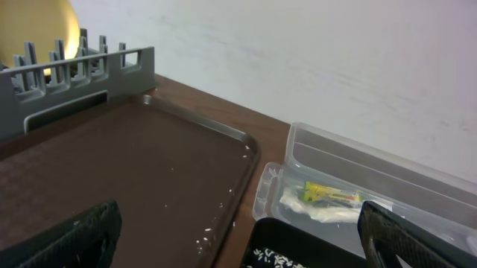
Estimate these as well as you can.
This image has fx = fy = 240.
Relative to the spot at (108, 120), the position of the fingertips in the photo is lower.
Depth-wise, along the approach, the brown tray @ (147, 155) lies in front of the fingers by 25.0 centimeters.
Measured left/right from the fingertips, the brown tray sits 13.7 centimeters to the left.
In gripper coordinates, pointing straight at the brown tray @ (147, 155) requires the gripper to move down.
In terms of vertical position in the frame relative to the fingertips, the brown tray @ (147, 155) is further up.
